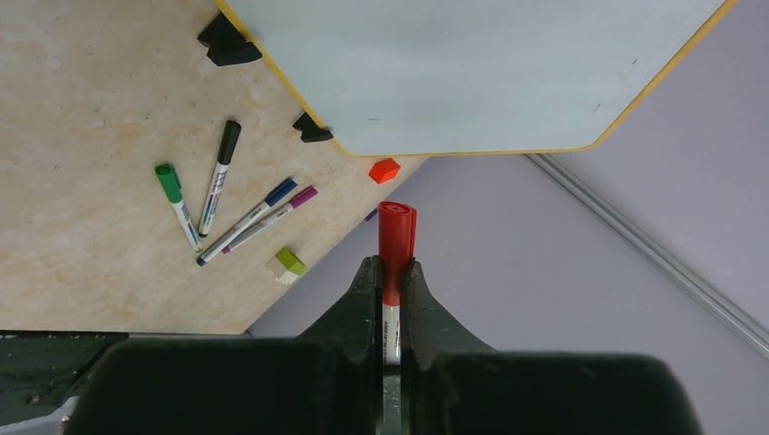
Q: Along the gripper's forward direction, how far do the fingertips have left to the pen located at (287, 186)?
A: 244 millimeters
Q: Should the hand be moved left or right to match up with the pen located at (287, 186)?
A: Left
